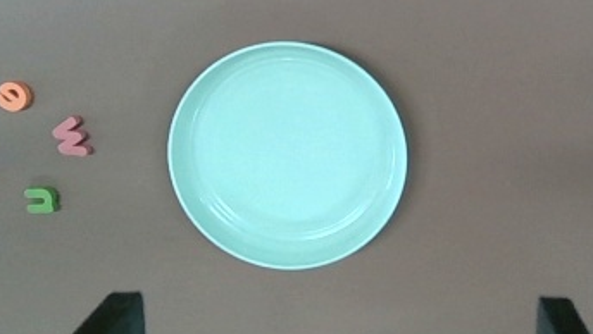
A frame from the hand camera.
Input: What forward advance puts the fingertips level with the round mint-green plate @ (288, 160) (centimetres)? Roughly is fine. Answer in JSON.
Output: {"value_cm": 41}
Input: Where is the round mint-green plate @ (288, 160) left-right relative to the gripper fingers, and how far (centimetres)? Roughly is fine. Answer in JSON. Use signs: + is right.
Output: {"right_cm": -7}
